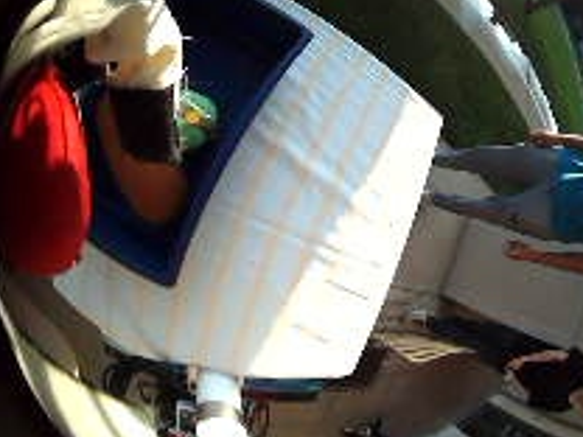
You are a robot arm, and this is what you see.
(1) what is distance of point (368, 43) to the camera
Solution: 1.105 metres
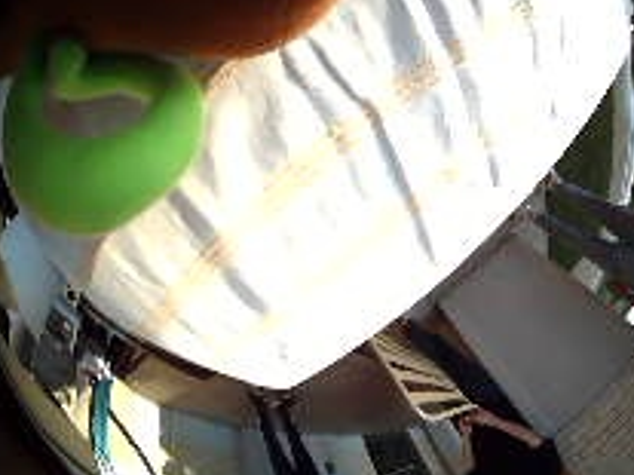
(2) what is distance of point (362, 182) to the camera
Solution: 0.127 metres
